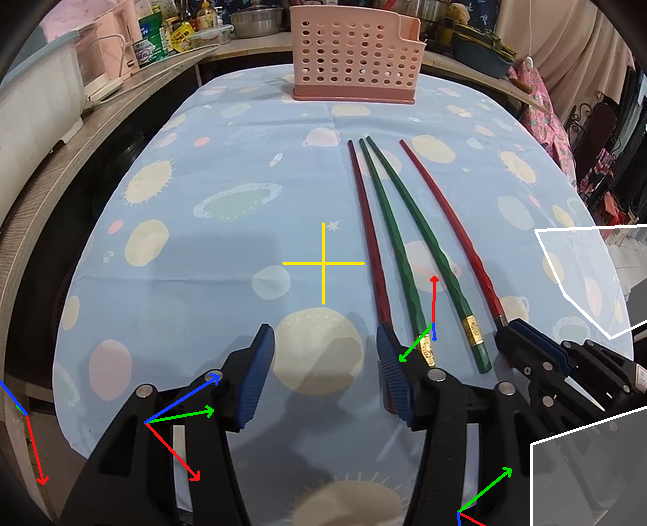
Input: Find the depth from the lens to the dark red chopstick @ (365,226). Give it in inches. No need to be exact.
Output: 7 in
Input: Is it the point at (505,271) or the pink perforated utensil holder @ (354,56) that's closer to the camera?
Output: the point at (505,271)
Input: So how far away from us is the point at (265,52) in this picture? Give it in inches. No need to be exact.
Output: 17 in
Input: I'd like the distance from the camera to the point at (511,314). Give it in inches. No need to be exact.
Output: 6 in
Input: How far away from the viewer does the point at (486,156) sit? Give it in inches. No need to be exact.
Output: 10 in
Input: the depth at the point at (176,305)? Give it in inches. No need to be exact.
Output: 6 in
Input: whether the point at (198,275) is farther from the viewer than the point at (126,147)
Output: no
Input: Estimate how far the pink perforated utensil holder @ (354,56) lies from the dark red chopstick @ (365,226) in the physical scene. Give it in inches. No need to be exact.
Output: 10 in
